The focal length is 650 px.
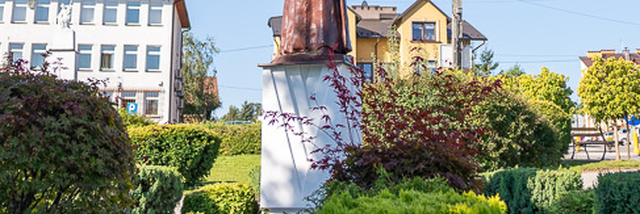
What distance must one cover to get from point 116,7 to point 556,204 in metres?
33.4

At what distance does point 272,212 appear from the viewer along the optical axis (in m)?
7.68

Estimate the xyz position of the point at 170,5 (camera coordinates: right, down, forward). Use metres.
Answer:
(-8.66, -5.87, 37.14)

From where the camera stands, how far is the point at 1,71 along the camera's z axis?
495cm

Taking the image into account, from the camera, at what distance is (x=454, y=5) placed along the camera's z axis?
18.9m

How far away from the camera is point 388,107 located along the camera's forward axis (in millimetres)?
6226

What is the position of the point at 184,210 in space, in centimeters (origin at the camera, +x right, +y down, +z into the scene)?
(-185, 140, 896)

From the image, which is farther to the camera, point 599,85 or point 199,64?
point 199,64

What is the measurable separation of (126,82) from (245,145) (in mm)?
9658

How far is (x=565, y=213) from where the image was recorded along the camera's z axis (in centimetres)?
748

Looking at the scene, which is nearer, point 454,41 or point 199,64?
point 454,41

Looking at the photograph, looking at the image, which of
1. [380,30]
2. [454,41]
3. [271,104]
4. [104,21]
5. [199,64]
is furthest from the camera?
[199,64]

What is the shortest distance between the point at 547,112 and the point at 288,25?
15222mm

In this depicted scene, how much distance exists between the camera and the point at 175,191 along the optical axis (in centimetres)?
882

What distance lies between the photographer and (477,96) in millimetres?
7602

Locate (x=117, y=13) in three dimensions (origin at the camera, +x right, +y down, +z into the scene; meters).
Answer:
(-11.63, -5.39, 36.94)

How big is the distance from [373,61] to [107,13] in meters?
26.6

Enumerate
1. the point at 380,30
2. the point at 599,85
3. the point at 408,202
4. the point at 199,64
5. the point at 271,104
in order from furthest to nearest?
the point at 199,64 → the point at 380,30 → the point at 599,85 → the point at 271,104 → the point at 408,202

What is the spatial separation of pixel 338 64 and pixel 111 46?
31.9 metres

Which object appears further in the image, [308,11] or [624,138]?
[624,138]

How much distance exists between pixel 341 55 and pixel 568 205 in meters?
3.11

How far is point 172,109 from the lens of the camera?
1474 inches

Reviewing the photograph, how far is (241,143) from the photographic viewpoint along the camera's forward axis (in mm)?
30990
